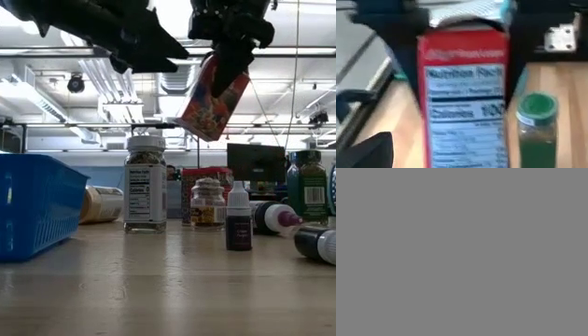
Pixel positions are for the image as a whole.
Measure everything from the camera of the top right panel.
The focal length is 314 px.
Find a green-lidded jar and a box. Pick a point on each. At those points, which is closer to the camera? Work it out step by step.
Green-lidded jar: pixel (538, 132), depth ≈ 32.9 cm
Box: pixel (462, 147), depth ≈ 14.4 cm
Comparison: 14.4 < 32.9
Closer to the camera: box
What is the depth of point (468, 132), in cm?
14.4
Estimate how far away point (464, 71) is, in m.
0.14
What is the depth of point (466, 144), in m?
0.14
